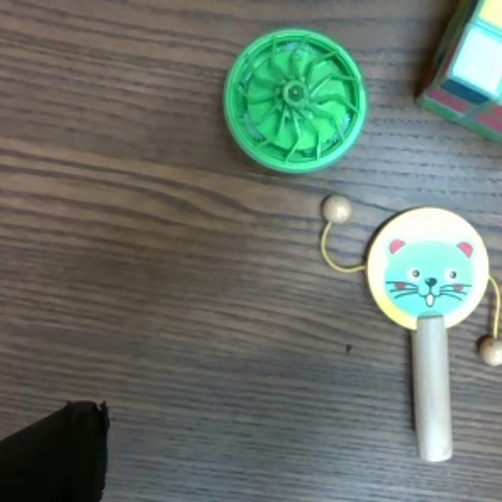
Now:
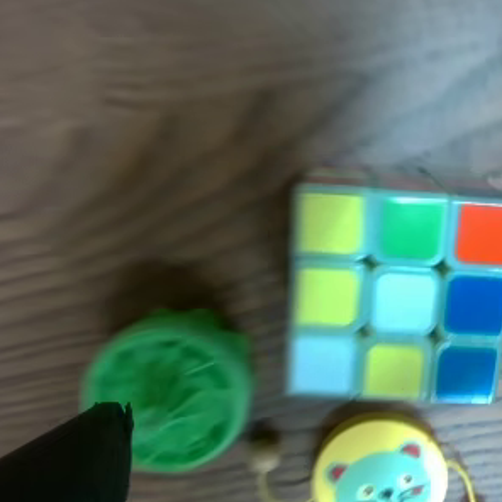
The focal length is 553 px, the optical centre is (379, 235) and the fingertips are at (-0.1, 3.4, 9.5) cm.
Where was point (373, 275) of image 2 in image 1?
out of view
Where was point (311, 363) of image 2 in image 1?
[474, 55]
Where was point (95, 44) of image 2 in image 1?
out of view
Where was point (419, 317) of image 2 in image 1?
out of view
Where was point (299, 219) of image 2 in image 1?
out of view
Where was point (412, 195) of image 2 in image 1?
out of view
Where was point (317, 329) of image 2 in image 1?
[490, 28]
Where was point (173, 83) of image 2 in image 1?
out of view
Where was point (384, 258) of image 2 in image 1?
out of view
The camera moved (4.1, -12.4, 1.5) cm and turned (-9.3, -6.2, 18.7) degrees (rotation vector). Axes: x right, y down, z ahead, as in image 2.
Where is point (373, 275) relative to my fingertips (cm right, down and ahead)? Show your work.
Match in image 1: out of view, so can't triangulate
Depth by eye ~ 13.7 cm
Right of the camera = (x - centre x) * depth / focal length = (373 - 379) * 13.7 / 553 = -0.1 cm
Down from the camera = (y - centre y) * depth / focal length = (275 - 235) * 13.7 / 553 = 1.0 cm
From the fingertips = (right, down, depth) - fingertips = (-0.1, 1.0, 13.7) - (-0.1, 3.4, 9.5) = (0.0, -2.4, 4.2) cm
Is that point where the fingertips would close? no
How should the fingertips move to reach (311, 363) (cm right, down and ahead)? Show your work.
Match in image 1: (474, 55)
Lens distortion: small
Without the rotation = (474, 55) rotated by (9.3, 6.2, -18.7) degrees = (461, -88)
Parallax in y = -88 - 363 = -451 px
Pixels from centre = -88 - 235 = -323 px
Depth = (focal length * move down - pixels from centre * move ahead) / parallax = (553 * (-12.4) - (-323) * 1.5) / (-451) = (-6857.2 - (-484.5)) / (-451) = -6372.7 / (-451) = 14.1 cm
Right of the camera = (x - centre x) * depth / focal length = (311 - 379) * 14.1 / 553 = -1.7 cm
Down from the camera = (y - centre y) * depth / focal length = (363 - 235) * 14.1 / 553 = 3.3 cm
From the fingertips = (right, down, depth) - fingertips = (-1.7, 3.3, 14.1) - (-0.1, 3.4, 9.5) = (-1.6, -0.1, 4.6) cm
Is that point where the fingertips would close? no
